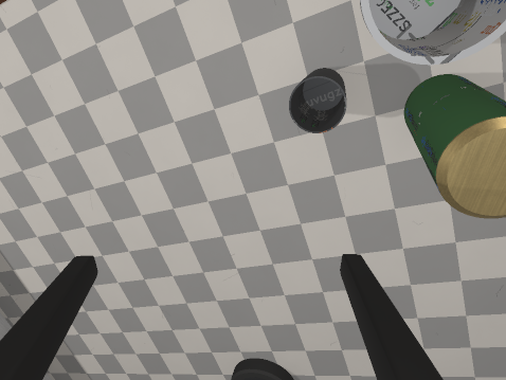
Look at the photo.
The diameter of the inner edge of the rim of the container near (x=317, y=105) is 3.8 cm.
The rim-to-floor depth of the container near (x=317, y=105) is 5.6 cm.
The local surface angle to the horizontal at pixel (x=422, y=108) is 90°.
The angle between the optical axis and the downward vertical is 30°.
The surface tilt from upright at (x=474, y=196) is 90°.
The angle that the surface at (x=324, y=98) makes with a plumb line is 90°.
